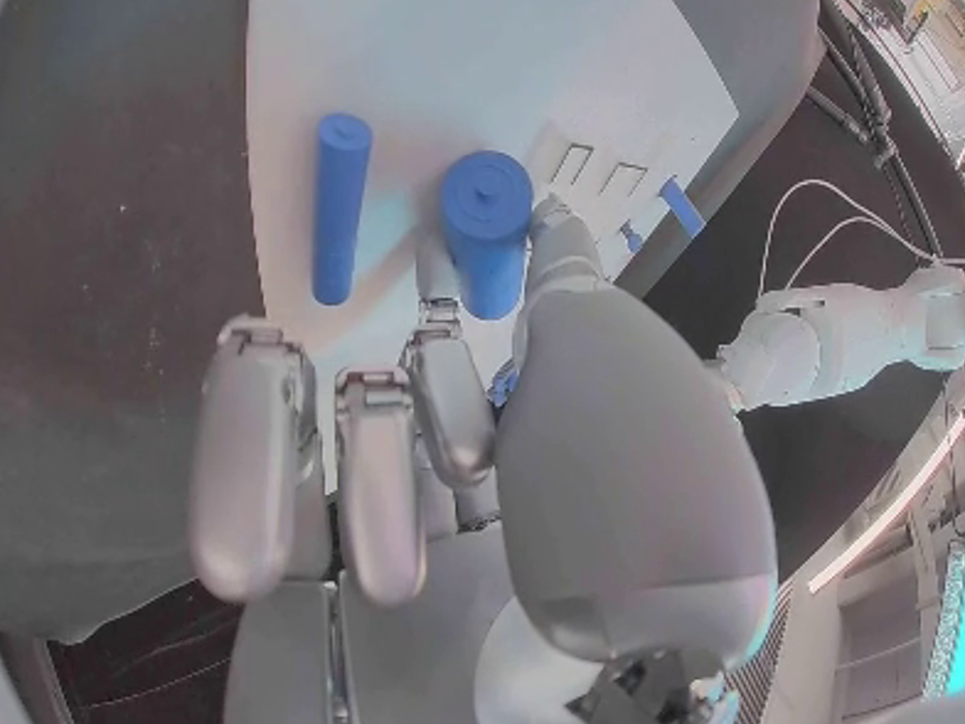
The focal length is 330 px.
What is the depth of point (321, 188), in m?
0.07
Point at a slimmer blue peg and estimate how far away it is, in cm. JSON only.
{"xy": [343, 208], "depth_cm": 8.0}
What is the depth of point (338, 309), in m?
0.13
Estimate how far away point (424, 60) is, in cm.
7.9
